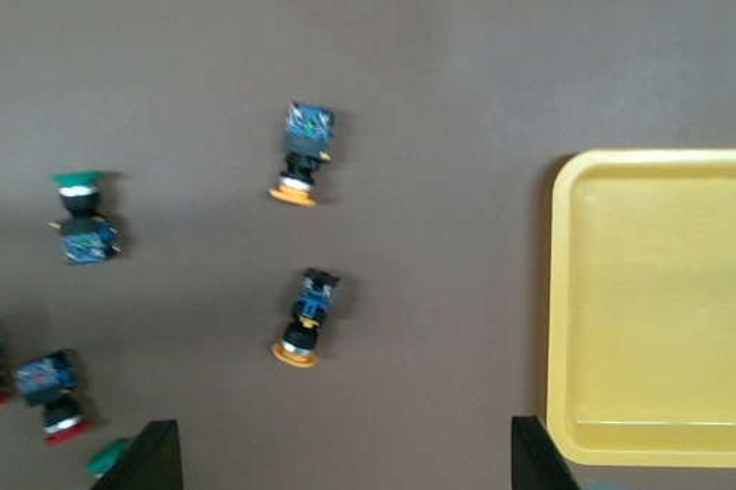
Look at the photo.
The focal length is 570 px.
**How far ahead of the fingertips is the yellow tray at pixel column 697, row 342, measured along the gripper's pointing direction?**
approx. 12.1 in

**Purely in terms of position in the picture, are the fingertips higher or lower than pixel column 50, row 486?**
higher

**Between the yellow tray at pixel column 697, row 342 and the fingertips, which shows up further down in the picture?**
the fingertips

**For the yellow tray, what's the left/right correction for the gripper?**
11.2 in right

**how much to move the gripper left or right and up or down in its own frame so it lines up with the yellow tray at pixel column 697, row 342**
11.2 in right and 3.2 in down

